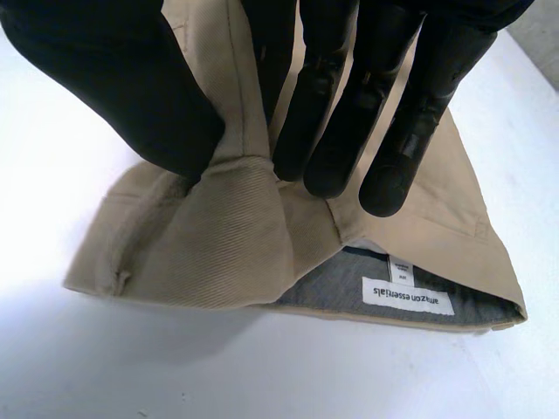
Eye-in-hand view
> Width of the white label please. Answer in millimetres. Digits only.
16
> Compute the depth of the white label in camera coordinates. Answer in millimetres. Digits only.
227
